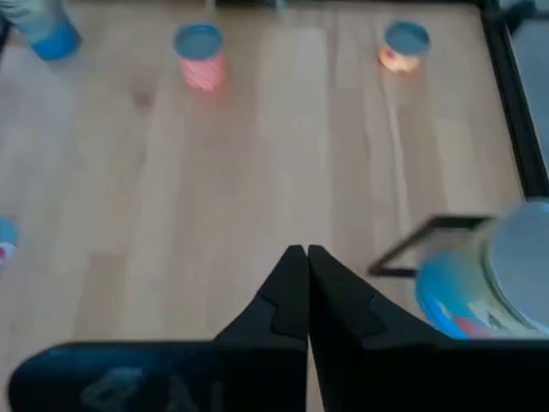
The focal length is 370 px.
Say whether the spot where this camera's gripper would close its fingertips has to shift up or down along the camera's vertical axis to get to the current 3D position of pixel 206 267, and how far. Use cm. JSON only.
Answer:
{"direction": "down", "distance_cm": 5.2}

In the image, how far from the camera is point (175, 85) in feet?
1.683

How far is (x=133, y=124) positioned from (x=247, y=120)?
152mm

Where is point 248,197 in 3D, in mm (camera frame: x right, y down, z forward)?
(-32, -11, 454)

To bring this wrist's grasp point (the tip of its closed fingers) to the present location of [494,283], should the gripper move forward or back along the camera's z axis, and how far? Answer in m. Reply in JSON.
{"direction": "forward", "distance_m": 0.072}

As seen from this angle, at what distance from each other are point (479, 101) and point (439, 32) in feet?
0.425

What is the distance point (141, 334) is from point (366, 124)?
377 millimetres

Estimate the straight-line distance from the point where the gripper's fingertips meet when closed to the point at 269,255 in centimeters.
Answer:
32.1

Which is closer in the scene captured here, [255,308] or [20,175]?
[255,308]

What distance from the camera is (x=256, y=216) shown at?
1.461 ft

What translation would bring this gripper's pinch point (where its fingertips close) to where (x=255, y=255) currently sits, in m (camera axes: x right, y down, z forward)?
(-0.031, 0.039, 0.318)

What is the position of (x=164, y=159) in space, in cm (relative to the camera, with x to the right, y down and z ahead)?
(-14.1, -5.9, 47.0)

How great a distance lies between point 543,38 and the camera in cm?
168.2

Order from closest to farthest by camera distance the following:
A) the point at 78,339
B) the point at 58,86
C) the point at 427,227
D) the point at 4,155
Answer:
the point at 427,227
the point at 78,339
the point at 4,155
the point at 58,86

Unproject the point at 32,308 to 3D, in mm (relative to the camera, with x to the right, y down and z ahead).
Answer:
(-266, 112, 400)

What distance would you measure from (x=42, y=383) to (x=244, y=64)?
54.1cm

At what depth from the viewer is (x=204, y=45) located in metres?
0.471

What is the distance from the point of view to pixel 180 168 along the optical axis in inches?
18.35

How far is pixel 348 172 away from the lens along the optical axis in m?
0.469

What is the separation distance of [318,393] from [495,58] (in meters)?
0.510

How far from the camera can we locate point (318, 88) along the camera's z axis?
51.6 centimetres

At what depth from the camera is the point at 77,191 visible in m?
0.452

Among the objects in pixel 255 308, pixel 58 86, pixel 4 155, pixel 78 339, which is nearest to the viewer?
pixel 255 308

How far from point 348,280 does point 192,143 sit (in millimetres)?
427

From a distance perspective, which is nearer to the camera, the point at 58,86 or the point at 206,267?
the point at 206,267

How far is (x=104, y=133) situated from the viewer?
1.584 ft

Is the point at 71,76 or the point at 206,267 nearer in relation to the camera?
the point at 206,267
